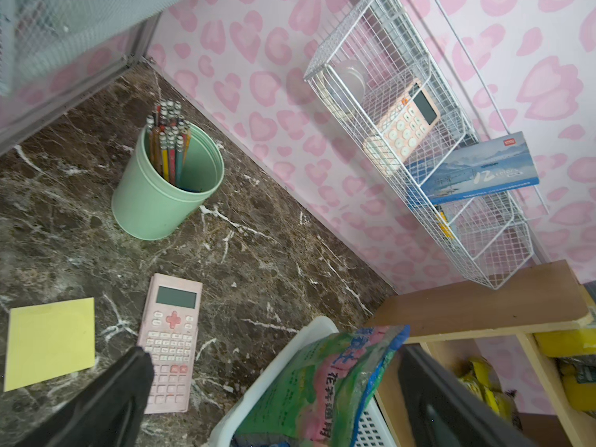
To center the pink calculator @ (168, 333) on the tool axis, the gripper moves 6 inches left and 9 inches down.
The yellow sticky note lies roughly 13 inches from the fingertips.
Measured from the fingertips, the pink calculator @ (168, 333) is 13 inches away.
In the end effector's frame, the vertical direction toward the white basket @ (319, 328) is down.
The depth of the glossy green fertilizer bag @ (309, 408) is 11 inches.
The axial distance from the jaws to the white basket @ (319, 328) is 10 inches.
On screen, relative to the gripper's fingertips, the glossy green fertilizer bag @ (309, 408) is lower.
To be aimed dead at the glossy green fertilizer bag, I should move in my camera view down.
